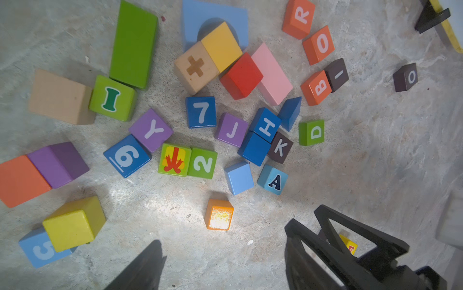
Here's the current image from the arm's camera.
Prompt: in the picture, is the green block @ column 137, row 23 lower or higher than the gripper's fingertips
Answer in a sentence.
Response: The green block @ column 137, row 23 is higher in the picture.

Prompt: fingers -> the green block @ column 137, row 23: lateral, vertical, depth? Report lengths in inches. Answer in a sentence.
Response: Shift 2.9 in to the left, 4.6 in up and 4.1 in forward.

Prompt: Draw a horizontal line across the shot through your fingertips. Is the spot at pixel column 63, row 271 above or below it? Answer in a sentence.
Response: In the shot, the spot at pixel column 63, row 271 is below the fingertips.

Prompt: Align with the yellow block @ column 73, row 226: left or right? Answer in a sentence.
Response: That's left.

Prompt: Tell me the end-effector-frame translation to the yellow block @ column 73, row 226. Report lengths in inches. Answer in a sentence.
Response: The fingertips will meet the yellow block @ column 73, row 226 after a gripper-frame move of 5.0 in to the left, 0.9 in down and 1.3 in forward.

